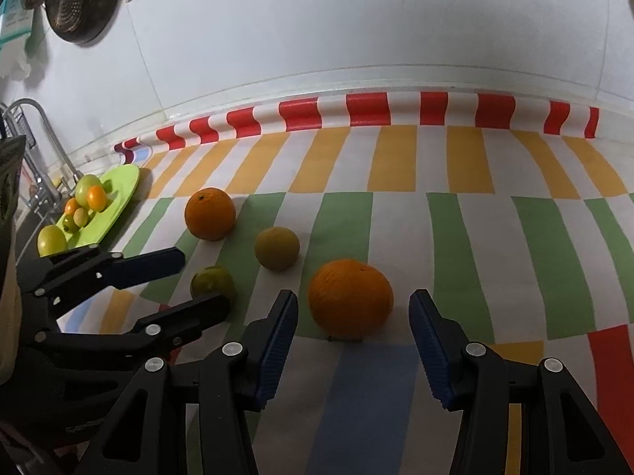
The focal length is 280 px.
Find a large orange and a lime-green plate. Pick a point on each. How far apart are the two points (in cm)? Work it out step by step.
Large orange: at (350, 298), depth ≈ 11.6 cm
Lime-green plate: at (120, 182), depth ≈ 29.0 cm
Difference in the image plane ≈ 34.2 cm
Depth difference = 29.0 − 11.6 = 17.4 cm
Straight-line distance = √(difference in the image plane² + depth difference²) = √(34.2² + 17.4²) = 38.4 cm
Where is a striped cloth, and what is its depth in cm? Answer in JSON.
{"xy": [563, 247], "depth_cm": 15.0}
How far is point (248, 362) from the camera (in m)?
0.072
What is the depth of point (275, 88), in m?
0.288
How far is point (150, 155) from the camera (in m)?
0.354
